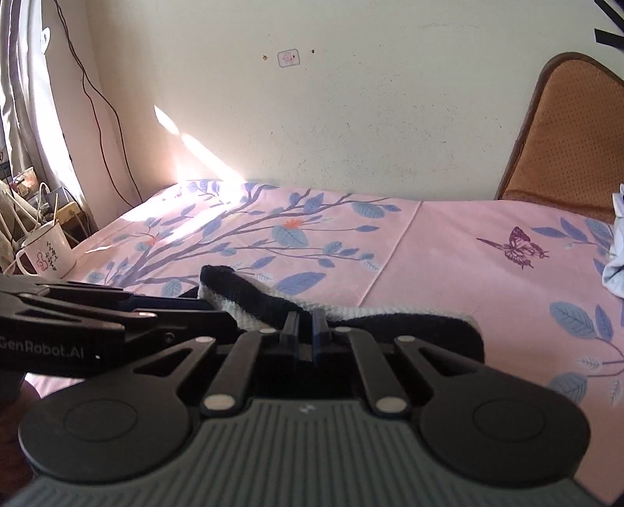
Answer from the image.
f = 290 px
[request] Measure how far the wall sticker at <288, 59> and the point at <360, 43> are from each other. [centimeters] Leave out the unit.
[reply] 10.5
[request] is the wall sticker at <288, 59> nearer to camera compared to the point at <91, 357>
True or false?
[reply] false
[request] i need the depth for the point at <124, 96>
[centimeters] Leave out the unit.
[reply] 52.4
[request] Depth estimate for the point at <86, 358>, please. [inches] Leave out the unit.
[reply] 2.7
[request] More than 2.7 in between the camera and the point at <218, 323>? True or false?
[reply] true
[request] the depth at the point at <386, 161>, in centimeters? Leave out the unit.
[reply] 36.8
